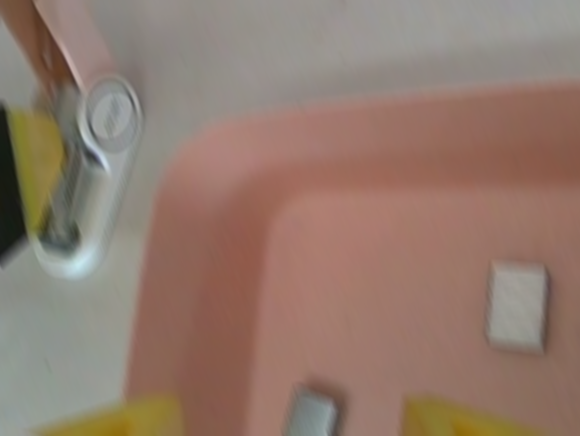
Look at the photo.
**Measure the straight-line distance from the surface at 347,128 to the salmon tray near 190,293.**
The distance is about 2.3 in.

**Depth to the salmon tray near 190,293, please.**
6.6 in, roughly.

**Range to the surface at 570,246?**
Close to 5.9 in.

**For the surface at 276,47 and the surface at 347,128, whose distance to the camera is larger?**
The surface at 276,47 is further.

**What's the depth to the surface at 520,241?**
The surface at 520,241 sits about 6.1 in away.

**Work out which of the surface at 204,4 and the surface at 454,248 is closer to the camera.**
The surface at 454,248 is nearer.

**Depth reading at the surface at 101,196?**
It's roughly 8.6 in from the lens.

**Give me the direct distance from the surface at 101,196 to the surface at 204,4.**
My estimate is 2.9 in.

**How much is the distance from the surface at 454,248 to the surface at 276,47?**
3.4 in

